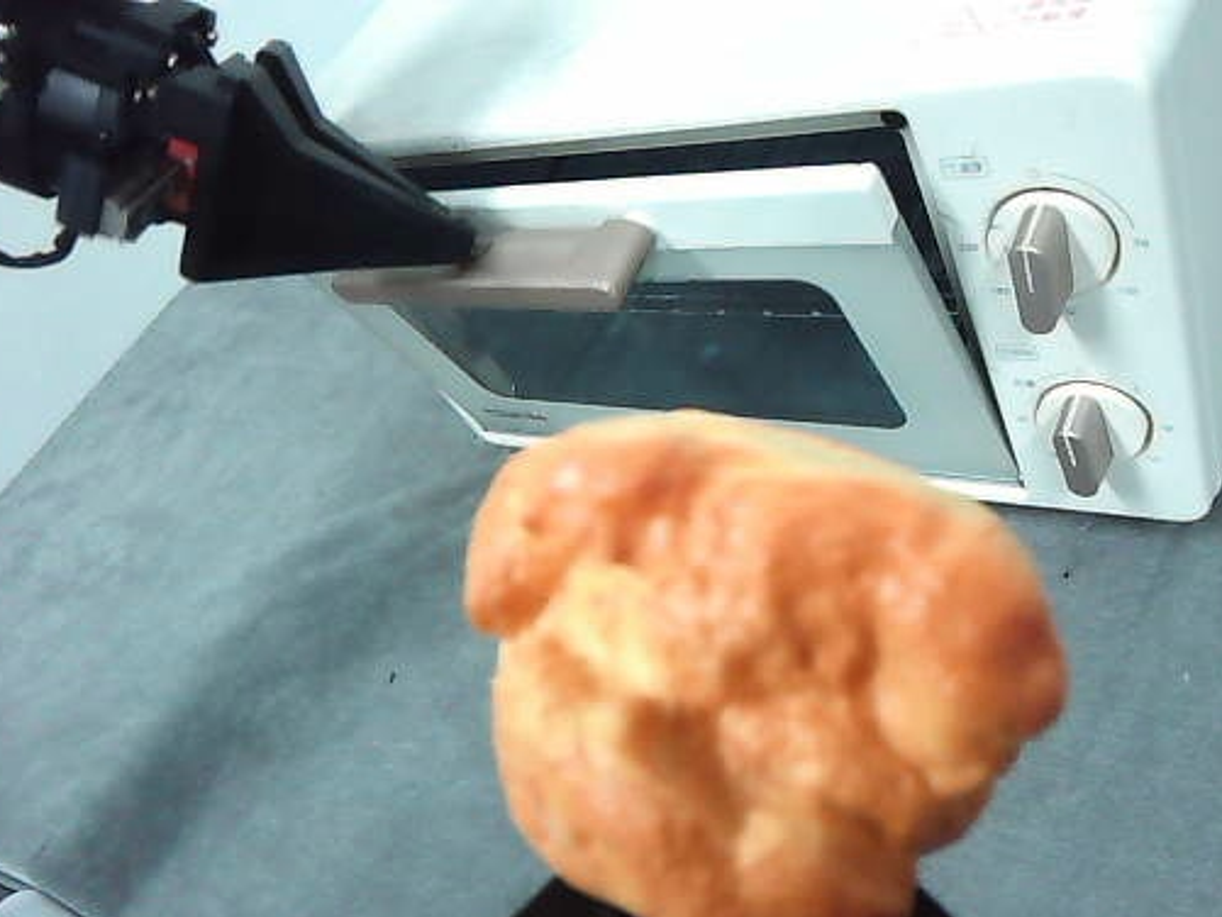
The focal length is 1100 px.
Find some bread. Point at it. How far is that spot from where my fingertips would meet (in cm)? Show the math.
Where the fingertips would meet: at (733, 845), depth ≈ 12.3 cm
Bread: at (759, 696), depth ≈ 8.1 cm
Ahead = object depth - fingertip depth = 8.1 - 12.3 = -4.2 cm
Right of the fingertips ≈ 0.2 cm
Down from the fingertips ≈ -2.1 cm
Straight-line distance = √(ahead² + right² + down²) = √((-4.2)² + 0.2² + (-2.1)²) = 4.7 cm
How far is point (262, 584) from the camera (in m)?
0.636
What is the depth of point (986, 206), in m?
0.304
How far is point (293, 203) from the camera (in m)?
0.356
